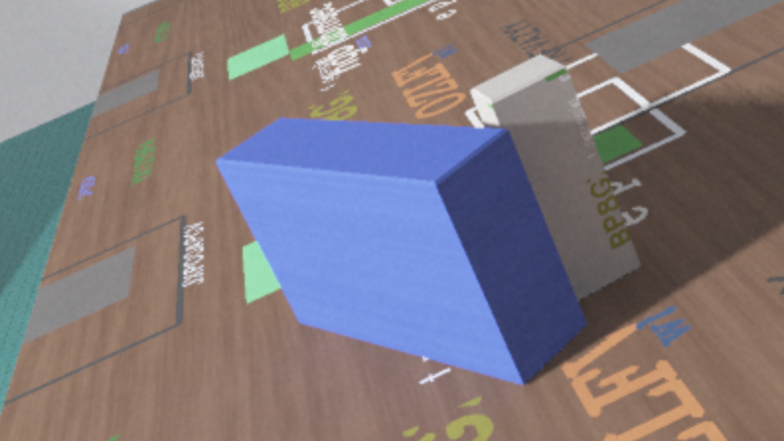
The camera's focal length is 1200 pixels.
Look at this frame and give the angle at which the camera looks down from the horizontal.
Roughly 23 deg.
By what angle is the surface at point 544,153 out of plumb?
Roughly 0 deg.
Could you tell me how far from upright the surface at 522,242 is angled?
Roughly 0 deg.
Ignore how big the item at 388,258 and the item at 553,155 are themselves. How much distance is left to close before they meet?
Roughly 0.6 cm.
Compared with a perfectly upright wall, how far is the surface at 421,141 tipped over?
Roughly 90 deg.
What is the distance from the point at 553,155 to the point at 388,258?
Roughly 5.1 cm.
